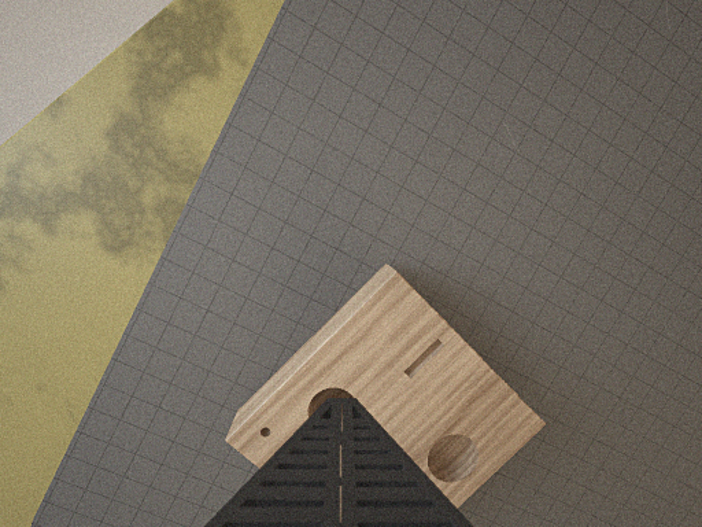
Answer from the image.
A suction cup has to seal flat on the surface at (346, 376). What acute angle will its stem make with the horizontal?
About 90 degrees.
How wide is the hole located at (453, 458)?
About 2.5 cm.
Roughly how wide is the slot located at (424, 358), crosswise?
About 0.5 cm.
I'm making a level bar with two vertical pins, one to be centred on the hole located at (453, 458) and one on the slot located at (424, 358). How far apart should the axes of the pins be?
About 5.2 cm.
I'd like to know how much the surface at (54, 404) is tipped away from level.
About 0 degrees.
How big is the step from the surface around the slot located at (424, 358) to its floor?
About 0.3 cm.
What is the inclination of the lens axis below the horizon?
About 81 degrees.
